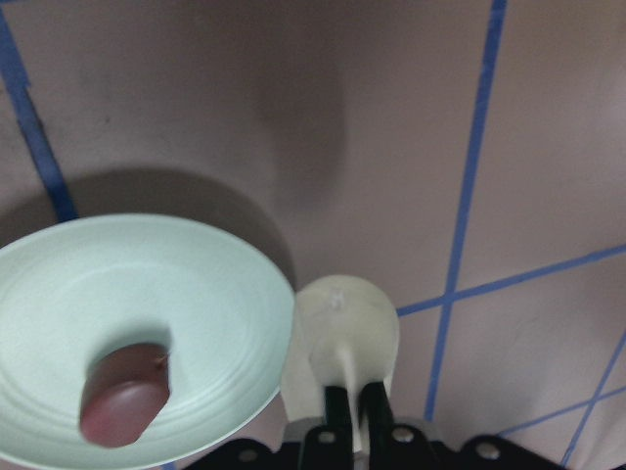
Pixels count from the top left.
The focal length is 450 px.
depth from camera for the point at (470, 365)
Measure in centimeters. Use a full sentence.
The point at (470, 365) has a depth from the camera of 42.3cm.
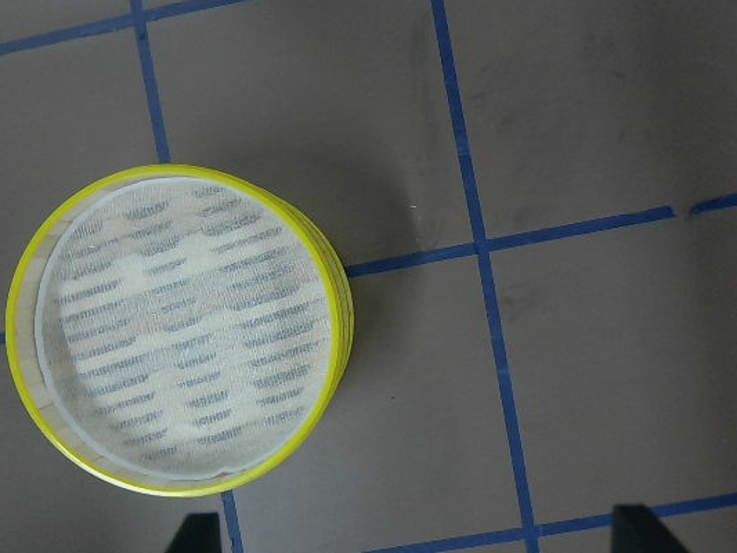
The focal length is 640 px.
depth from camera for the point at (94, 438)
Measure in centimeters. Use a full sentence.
The point at (94, 438) has a depth from the camera of 44.5cm.
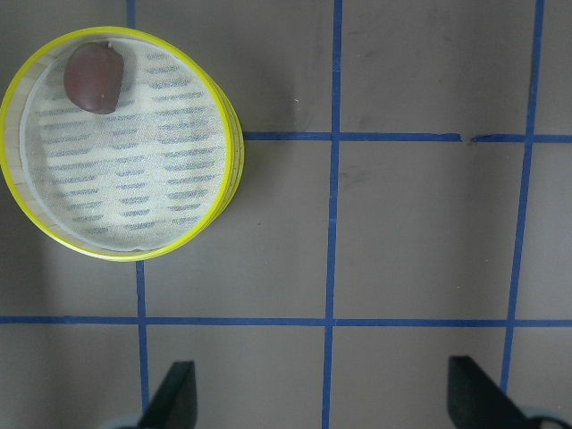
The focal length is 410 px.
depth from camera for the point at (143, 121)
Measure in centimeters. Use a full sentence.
The point at (143, 121) has a depth from the camera of 41.4cm.
